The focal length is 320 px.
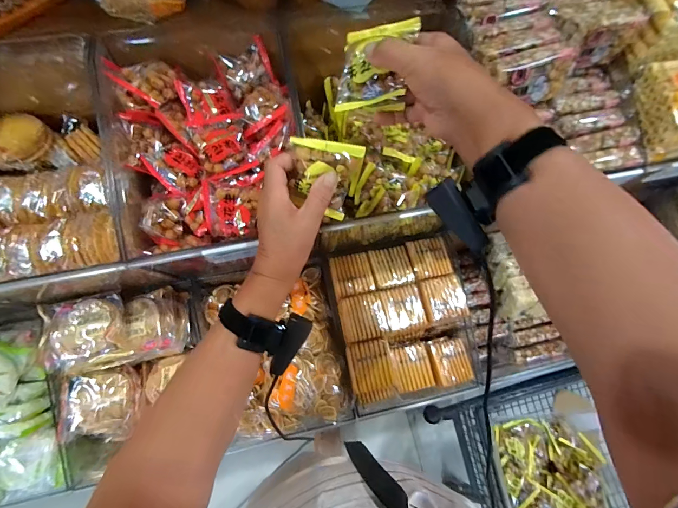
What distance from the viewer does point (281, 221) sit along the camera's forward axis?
0.338 meters

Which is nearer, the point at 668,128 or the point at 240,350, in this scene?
the point at 240,350

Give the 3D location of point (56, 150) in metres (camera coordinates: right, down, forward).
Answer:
(-0.425, -0.155, 0.489)

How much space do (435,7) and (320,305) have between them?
517 millimetres

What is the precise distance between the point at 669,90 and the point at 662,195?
32.0cm

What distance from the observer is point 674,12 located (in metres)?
0.423

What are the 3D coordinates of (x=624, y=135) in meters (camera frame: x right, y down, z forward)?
(0.413, -0.171, 0.468)

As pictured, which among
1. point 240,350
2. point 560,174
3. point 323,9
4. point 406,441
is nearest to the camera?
point 560,174

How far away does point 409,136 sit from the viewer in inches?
18.62

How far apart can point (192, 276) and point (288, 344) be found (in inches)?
11.87

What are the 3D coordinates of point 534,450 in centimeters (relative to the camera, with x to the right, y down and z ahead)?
(49.0, 49.3, 80.4)

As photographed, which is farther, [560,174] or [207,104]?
[207,104]

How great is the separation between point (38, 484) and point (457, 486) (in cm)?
112.9

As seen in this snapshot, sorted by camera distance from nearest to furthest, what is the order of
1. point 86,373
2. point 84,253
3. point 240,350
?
point 240,350 < point 84,253 < point 86,373

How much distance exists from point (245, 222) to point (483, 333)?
1.763 feet

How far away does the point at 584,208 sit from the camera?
8.48 inches

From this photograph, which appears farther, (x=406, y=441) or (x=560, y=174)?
(x=406, y=441)

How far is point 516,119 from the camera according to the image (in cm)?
24.0

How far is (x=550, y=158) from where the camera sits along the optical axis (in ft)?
0.742

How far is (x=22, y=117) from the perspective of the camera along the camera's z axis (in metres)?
0.462

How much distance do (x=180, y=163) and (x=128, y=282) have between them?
23.6cm

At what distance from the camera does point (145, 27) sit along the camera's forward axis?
0.468 metres

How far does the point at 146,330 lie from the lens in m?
0.531
